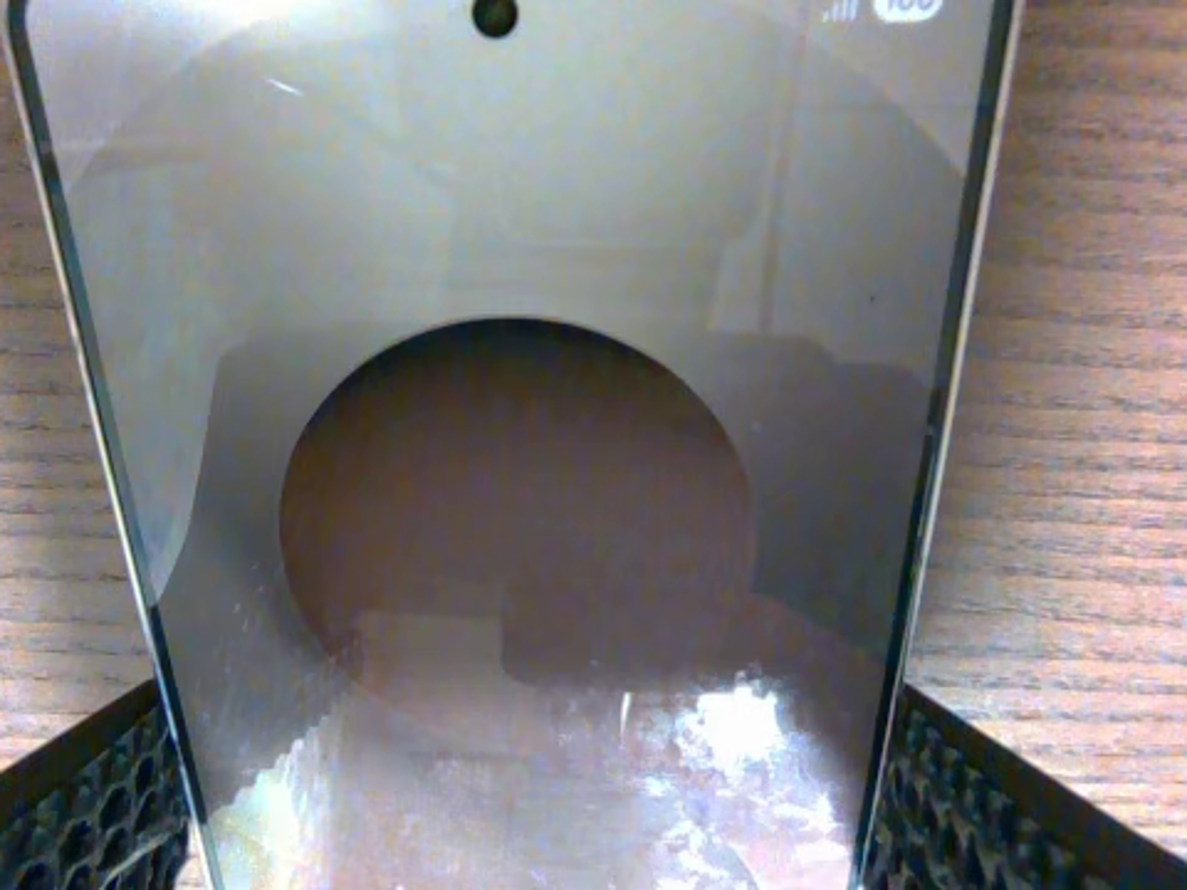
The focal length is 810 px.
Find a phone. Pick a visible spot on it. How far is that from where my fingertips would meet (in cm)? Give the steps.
Where the fingertips would meet: pixel (525, 730), depth ≈ 9.5 cm
Phone: pixel (518, 258), depth ≈ 7.6 cm
Ahead = object depth - fingertip depth = 7.6 - 9.5 = -1.9 cm
Right of the fingertips ≈ 0.0 cm
Down from the fingertips ≈ -5.2 cm
Straight-line distance = √(ahead² + right² + down²) = √((-1.9)² + 0.0² + (-5.2)²) = 5.5 cm
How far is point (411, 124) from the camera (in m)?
0.072
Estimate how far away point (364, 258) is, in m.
0.077
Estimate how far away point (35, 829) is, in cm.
6.7
